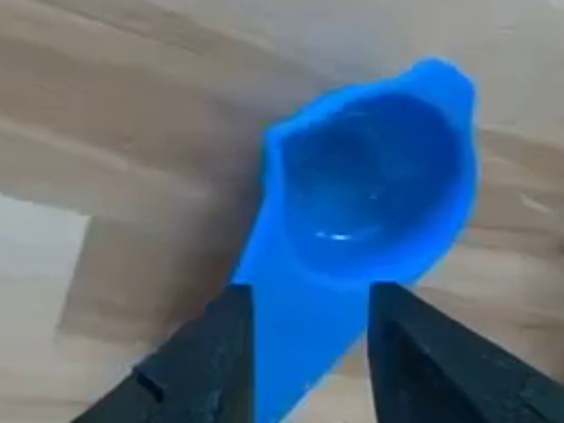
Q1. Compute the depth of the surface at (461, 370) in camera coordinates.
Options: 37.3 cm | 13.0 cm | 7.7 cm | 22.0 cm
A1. 7.7 cm

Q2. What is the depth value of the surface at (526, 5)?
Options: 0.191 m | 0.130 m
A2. 0.191 m

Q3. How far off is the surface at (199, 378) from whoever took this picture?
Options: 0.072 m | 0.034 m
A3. 0.072 m

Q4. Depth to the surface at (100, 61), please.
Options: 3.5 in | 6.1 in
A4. 6.1 in

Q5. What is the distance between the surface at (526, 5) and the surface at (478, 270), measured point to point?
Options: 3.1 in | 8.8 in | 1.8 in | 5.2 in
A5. 3.1 in

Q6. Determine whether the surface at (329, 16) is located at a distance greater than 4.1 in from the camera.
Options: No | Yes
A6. Yes

